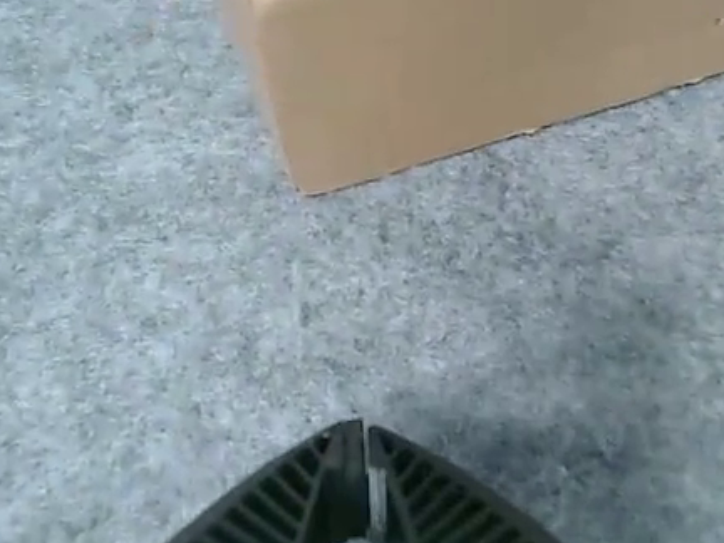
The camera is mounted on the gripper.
Find the depth of the point at 517,305. [centimetres] Answer in a sentence. Answer: The z-distance from the camera to the point at 517,305 is 18.5 cm.
closer one? the point at 399,486 / the point at 570,362
Answer in a sentence. Answer: Of the point at 399,486 and the point at 570,362, nearest the camera position is the point at 399,486.
What is the depth value of the point at 178,139? [centimetres] Answer in a sentence. Answer: From where the picture was taken, the point at 178,139 is about 21.9 cm away.
